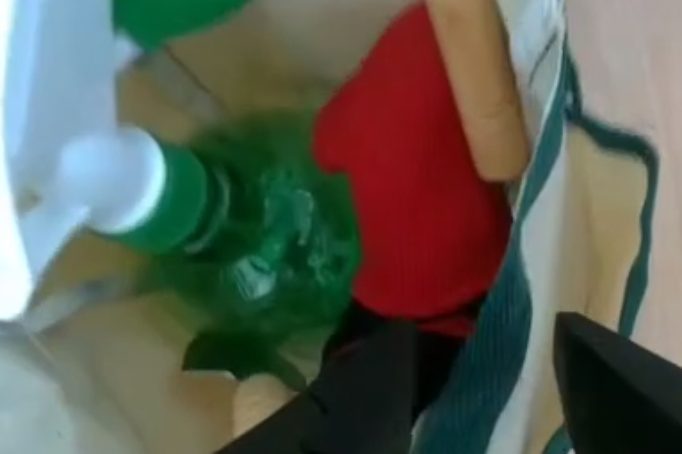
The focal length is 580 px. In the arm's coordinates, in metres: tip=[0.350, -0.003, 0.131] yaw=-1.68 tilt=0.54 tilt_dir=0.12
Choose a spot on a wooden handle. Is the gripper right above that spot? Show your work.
Wooden handle: pixel (458, 31)
Going straight down, the gripper lands at: (479, 335)
Gap right in the picture ≈ -0.005 m
Gap up in the picture ≈ 0.070 m
Picture right, in the arm's axes = (cos(yaw), sin(yaw)) = (cos(-1.68), sin(-1.68)) = (-0.109, -0.994)
Picture up, in the arm's axes = (-sin(yaw), cos(yaw)) = (0.994, -0.109)
Move = gap right * picture right + gap up * picture up = -0.005 * (-0.109, -0.994) + 0.070 * (0.994, -0.109) = (0.070, -0.003) m
New position = tip + move = (0.350, -0.003) + (0.070, -0.003) = (0.420, -0.006) m
Length of the move = sqrt(0.070^2 + (-0.003)^2) = 0.070 m
Lined up (within 0.02 m)? 0.070 >= 0.02, so no
